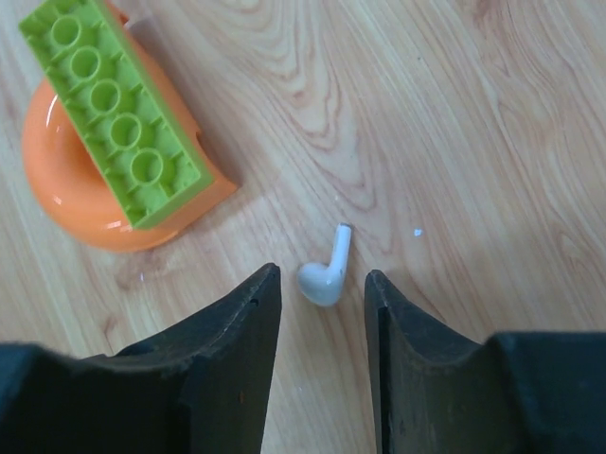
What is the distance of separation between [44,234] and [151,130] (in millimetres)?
87

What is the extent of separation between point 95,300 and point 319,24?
0.16 m

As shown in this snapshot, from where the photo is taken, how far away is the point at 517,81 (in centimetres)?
14.8

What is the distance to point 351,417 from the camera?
158 millimetres

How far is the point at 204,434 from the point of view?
6.8 cm

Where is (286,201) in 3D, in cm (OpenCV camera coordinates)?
(-0.6, -1.0, 16.9)

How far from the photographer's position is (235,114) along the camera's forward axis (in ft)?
0.58

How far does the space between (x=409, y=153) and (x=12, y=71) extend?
19.5 cm

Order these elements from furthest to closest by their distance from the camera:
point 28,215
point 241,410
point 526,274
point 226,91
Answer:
point 28,215, point 226,91, point 526,274, point 241,410

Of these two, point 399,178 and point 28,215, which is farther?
point 28,215

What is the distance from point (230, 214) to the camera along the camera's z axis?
0.17 metres

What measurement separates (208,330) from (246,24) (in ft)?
0.46

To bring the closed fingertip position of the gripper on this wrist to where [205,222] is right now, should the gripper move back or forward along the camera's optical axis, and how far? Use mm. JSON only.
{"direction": "forward", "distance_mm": 29}

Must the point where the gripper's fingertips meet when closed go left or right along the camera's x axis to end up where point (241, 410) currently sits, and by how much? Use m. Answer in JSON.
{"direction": "left", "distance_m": 0.021}

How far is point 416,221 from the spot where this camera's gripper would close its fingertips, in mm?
42

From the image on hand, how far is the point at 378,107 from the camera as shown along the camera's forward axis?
161 millimetres

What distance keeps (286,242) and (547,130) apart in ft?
0.36

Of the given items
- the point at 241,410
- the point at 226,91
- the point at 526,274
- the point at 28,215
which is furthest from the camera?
the point at 28,215

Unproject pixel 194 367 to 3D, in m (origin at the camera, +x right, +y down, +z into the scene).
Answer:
(-0.016, 0.021, 0.064)

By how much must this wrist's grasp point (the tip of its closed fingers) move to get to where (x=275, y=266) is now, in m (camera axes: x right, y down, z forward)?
(-0.017, -0.002, 0.006)

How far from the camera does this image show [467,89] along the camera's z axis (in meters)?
0.15

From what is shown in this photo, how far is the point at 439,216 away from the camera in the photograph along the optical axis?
0.15m

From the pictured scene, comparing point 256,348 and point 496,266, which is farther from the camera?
point 496,266

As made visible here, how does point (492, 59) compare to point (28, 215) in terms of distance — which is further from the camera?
point (28, 215)

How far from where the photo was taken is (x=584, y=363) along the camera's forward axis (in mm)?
31

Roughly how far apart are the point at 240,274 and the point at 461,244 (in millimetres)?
90

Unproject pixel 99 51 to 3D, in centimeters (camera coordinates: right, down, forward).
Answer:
(-7.6, -6.6, 15.8)
